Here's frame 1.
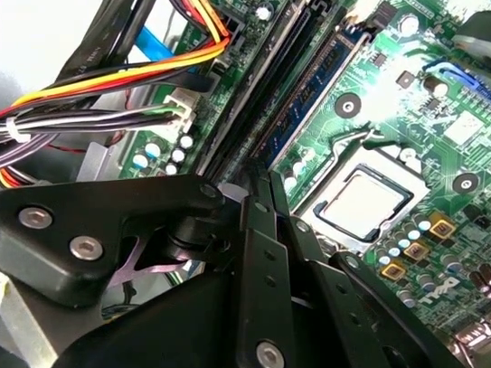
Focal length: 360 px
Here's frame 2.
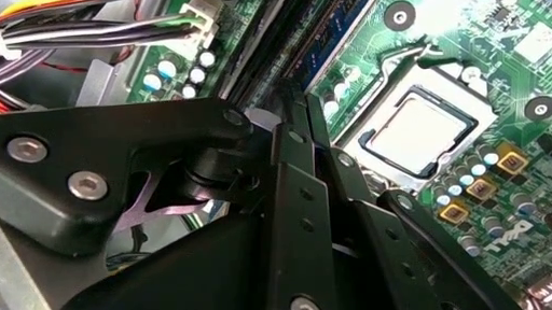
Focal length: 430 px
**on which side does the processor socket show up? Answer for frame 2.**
right

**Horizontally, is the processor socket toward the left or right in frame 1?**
right

